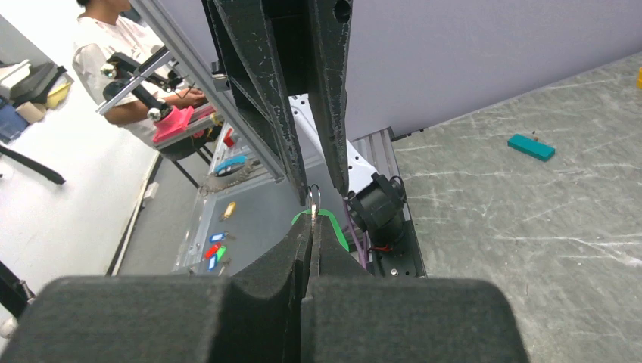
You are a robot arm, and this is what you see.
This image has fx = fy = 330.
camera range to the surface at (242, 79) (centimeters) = 17
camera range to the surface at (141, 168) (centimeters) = 294
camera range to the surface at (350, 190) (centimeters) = 49
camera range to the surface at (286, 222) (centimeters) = 74
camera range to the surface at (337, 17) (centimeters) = 14
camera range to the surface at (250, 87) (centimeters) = 17
